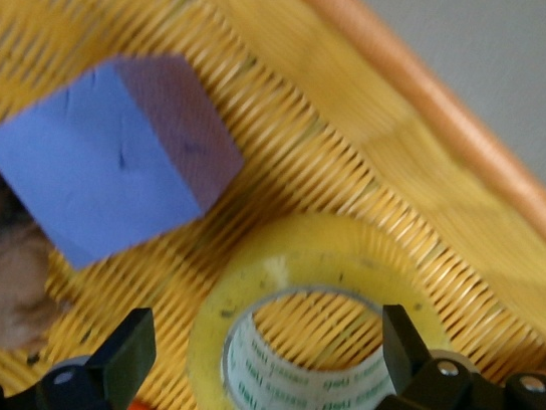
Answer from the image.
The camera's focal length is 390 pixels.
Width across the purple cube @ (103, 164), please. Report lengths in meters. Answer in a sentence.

The breadth of the purple cube @ (103, 164) is about 0.058 meters.

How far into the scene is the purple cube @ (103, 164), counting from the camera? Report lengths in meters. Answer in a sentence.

From where the picture was taken, the purple cube @ (103, 164) is about 0.130 meters away.

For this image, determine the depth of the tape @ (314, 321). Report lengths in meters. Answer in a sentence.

The picture puts the tape @ (314, 321) at a depth of 0.205 meters.

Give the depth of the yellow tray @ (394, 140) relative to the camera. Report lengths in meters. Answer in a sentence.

From the viewpoint of this photo, the yellow tray @ (394, 140) is 0.146 meters away.

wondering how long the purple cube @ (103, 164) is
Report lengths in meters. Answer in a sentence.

The longest visible dimension of the purple cube @ (103, 164) is 0.081 meters.

